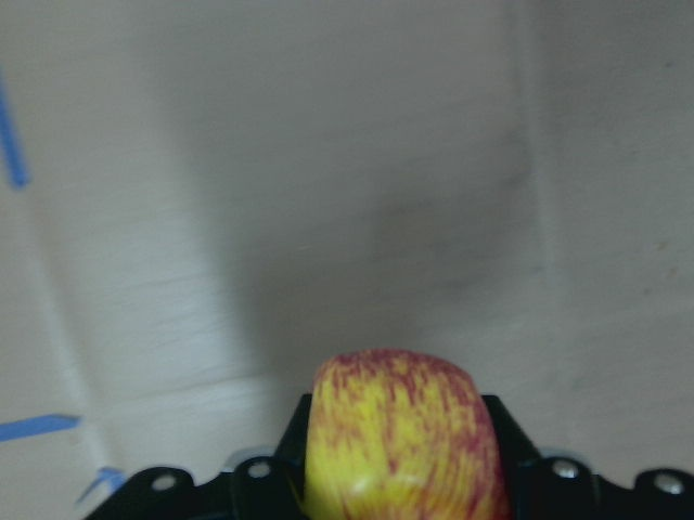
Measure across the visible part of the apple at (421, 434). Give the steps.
True size ≈ 4.7 cm
Endpoints: (307, 434), (495, 434)
Apparent size = 495 − 307 = 188 px
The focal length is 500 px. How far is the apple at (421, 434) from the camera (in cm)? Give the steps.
Depth = focal length × true size ÷ apparent size = 500 × 4.7 ÷ 188 = 12.5 cm
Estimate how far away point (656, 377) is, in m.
0.217
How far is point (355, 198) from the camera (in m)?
0.210
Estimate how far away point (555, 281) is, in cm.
21.2
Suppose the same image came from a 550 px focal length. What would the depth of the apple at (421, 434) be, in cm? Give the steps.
Depth = focal length × true size ÷ apparent size = 550 × 4.7 ÷ 188 = 13.8 cm
